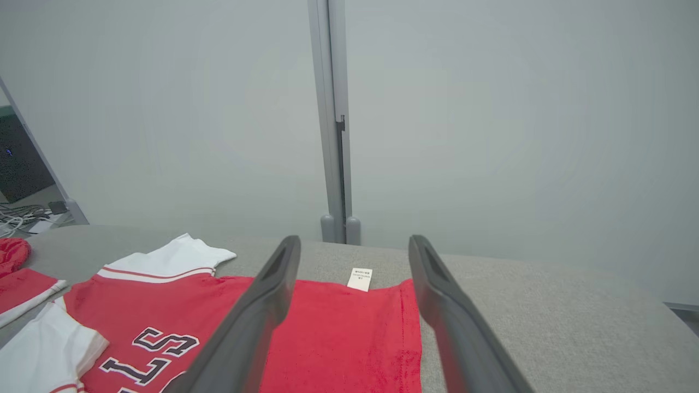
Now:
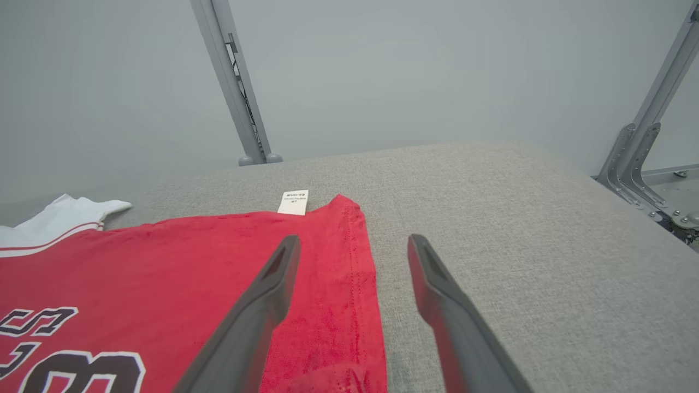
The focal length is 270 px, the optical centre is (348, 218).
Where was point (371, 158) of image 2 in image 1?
[461, 275]
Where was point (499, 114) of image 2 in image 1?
[602, 226]
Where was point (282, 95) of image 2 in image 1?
[375, 171]
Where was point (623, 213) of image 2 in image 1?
out of view
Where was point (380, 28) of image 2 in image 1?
[485, 129]
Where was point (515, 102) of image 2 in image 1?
[623, 217]
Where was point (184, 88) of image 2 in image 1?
[292, 152]
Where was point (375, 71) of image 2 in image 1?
[471, 165]
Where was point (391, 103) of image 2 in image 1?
[482, 196]
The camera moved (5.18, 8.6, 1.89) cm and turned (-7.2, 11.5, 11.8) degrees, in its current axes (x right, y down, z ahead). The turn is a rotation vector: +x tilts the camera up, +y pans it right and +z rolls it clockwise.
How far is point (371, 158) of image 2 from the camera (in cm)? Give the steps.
In image 1: (461, 275)
Lens distortion: small
Without the rotation = (461, 275) rotated by (7.2, -11.5, -11.8) degrees = (406, 221)
Parallax in y = 221 - 158 = 63 px
Pixels from centre = 221 - 218 = 3 px
Depth = (focal length × move down - pixels from centre × move ahead) / parallax = (270 × 8.6 - 3 × 1.89) / 63 = (2322 - 5.67) / 63 = 2316.33 / 63 = 36.8 cm
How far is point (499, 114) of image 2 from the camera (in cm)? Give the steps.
In image 1: (602, 226)
Lens distortion: too large to triangulate
Estimated depth ≈ 63.0 cm
